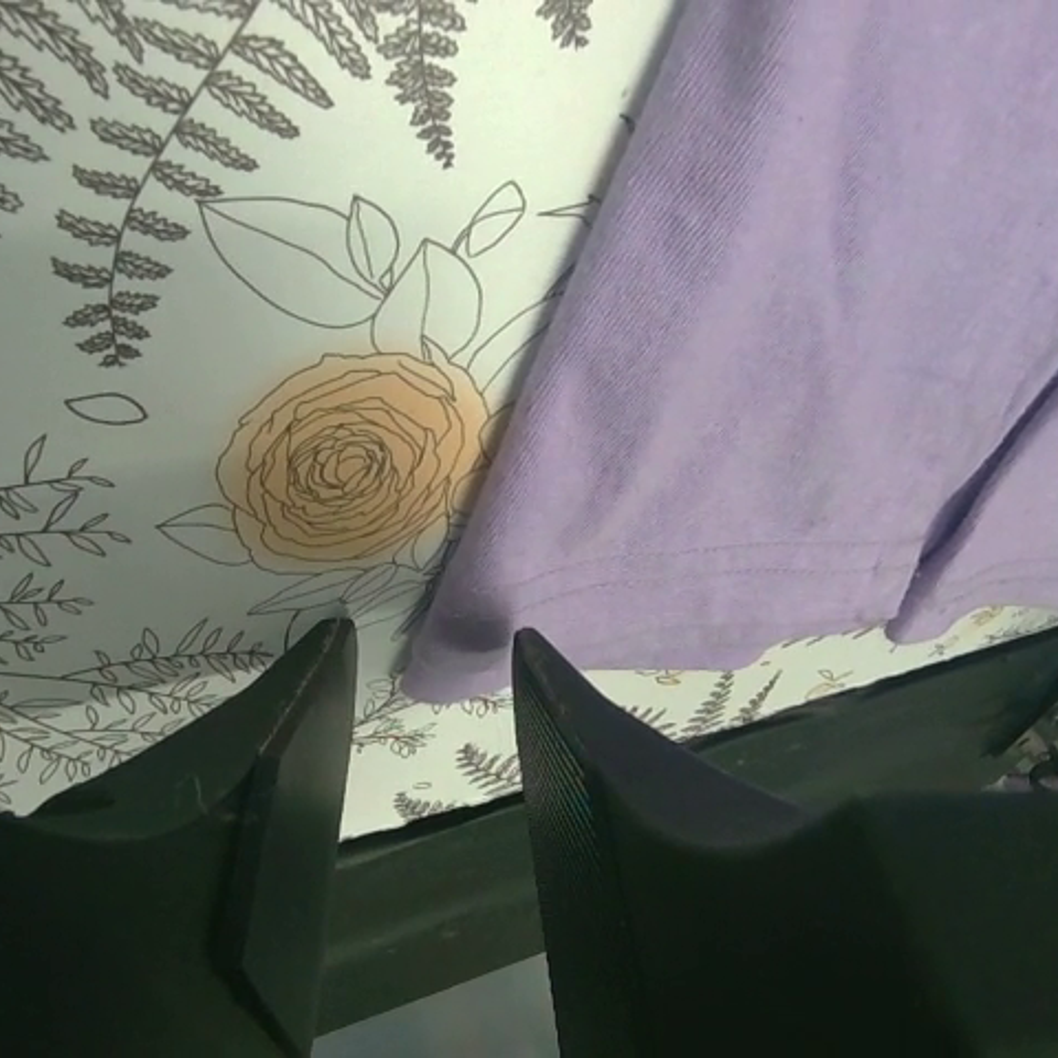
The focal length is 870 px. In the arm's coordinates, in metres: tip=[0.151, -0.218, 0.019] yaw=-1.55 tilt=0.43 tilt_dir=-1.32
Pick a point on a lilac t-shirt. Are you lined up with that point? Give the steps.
Lilac t-shirt: pixel (840, 386)
Where the gripper would land: (417, 624)
Offset right in the picture ≈ 0.080 m
Offset up in the picture ≈ 0.029 m
Picture right, in the arm's axes = (cos(yaw), sin(yaw)) = (cos(-1.55), sin(-1.55)) = (0.021, -1.000)
Picture up, in the arm's axes = (-sin(yaw), cos(yaw)) = (1.000, 0.021)
Move = offset right * picture right + offset up * picture up = 0.080 * (0.021, -1.000) + 0.029 * (1.000, 0.021) = (0.031, -0.079) m
Target = tip + move = (0.151, -0.218) + (0.031, -0.079) = (0.182, -0.297) m
Length of the move = sqrt(0.031^2 + (-0.079)^2) = 0.085 m
Lined up (within 0.02 m)? 0.085 >= 0.02, so no
